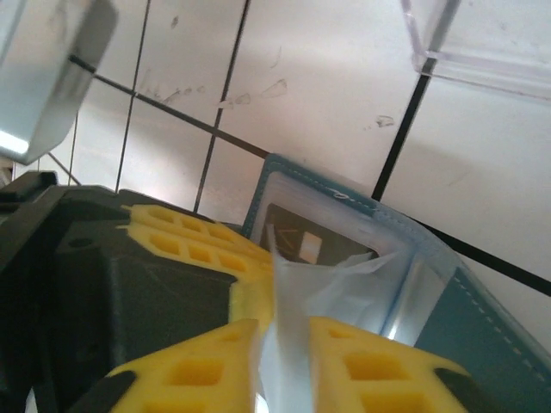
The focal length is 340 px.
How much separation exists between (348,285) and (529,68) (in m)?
0.084

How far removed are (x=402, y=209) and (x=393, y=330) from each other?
0.041m

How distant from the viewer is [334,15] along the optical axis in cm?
13.5

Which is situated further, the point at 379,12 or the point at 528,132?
the point at 379,12

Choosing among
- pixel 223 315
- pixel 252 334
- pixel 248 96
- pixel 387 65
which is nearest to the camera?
pixel 252 334

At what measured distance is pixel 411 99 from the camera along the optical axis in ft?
0.383

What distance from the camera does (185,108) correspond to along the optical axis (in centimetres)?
20.3

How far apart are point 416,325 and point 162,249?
8.3 centimetres

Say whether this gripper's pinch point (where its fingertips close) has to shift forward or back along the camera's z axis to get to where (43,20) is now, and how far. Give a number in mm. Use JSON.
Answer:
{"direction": "back", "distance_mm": 18}

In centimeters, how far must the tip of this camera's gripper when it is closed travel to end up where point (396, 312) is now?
4.2

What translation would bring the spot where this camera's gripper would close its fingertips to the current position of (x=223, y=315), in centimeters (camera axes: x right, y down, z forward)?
(-1.7, -0.3, 0.8)

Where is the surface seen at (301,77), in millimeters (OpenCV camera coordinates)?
(11, -57, 147)

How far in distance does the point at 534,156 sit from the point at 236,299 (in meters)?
0.095

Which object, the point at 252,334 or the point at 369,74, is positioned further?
the point at 369,74

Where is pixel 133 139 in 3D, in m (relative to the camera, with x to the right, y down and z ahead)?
(-0.102, -0.051, 0.245)

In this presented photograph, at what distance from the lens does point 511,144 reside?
0.099m

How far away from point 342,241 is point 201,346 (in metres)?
0.069

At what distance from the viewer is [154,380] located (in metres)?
0.061

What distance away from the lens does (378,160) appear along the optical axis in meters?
0.126

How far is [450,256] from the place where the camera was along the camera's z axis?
0.107m

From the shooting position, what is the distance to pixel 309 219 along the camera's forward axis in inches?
5.41

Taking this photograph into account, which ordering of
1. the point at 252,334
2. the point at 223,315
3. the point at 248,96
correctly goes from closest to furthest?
the point at 252,334 < the point at 223,315 < the point at 248,96

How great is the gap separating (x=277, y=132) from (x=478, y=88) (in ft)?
0.266

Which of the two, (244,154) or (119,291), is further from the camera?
(244,154)

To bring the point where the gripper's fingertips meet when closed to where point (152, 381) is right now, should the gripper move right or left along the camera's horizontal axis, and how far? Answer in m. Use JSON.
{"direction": "left", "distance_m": 0.024}

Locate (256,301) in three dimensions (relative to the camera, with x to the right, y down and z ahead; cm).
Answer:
(-0.6, 2.9, 10.8)

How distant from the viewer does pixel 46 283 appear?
9.0cm
